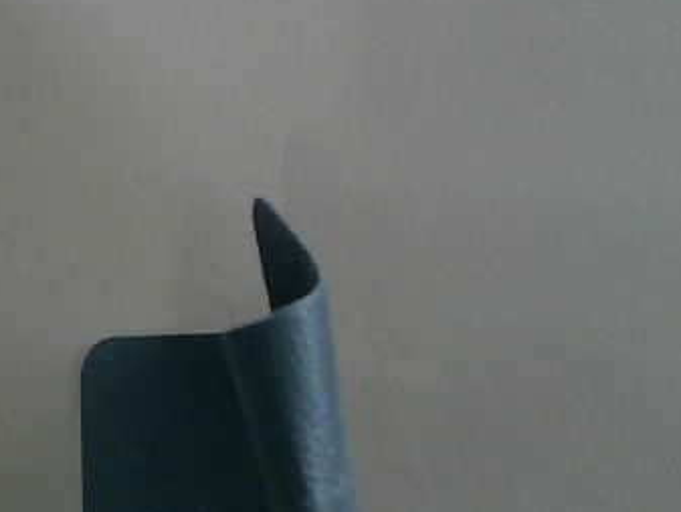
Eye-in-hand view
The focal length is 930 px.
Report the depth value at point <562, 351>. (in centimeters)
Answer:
About 21.3 cm
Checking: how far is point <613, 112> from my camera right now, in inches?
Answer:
About 8.3 in
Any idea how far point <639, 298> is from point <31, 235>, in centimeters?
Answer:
About 15.9 cm
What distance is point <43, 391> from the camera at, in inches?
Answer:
About 10.0 in
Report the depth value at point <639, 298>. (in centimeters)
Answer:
About 20.9 cm
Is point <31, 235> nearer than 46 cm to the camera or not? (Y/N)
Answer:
Y
